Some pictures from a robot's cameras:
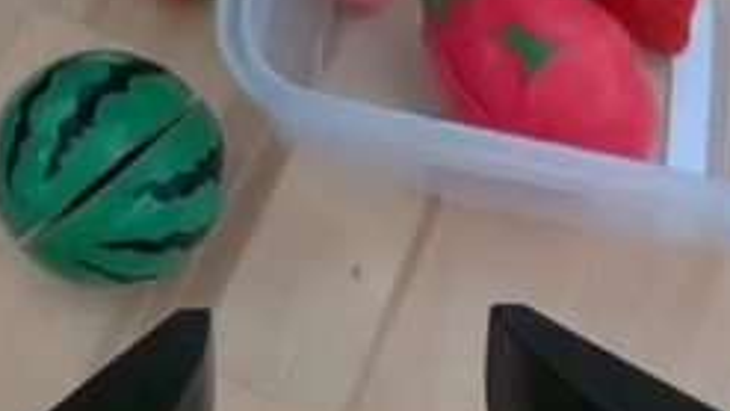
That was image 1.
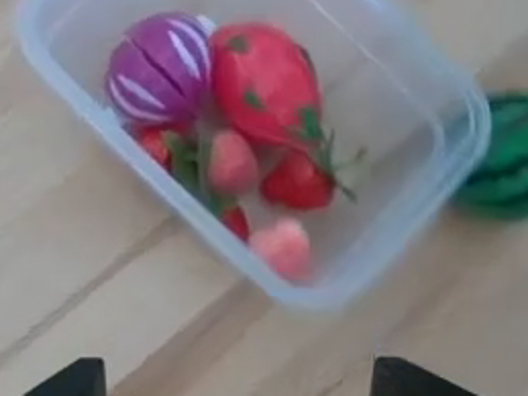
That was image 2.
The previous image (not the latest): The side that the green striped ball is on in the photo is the left.
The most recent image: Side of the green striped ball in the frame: right.
